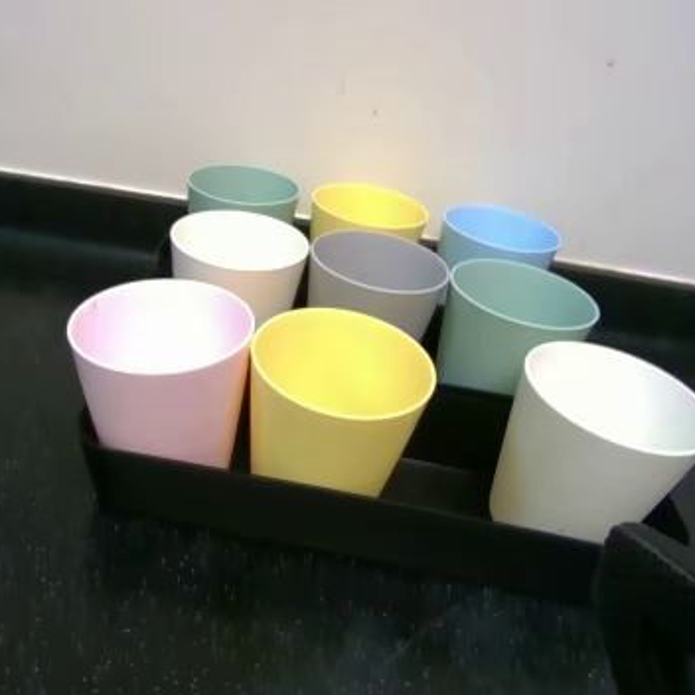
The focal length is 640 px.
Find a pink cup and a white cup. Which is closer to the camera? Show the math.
Pink cup: at (160, 332), depth ≈ 29.5 cm
White cup: at (581, 480), depth ≈ 24.6 cm
Compare the depths: 24.6 < 29.5
Closer to the camera: white cup
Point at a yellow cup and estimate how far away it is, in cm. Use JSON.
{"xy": [344, 372], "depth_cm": 30.2}
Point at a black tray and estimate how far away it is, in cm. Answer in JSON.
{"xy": [423, 530], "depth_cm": 26.3}
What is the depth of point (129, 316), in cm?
28.6
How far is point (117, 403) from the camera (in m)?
0.26
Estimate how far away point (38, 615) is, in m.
0.24
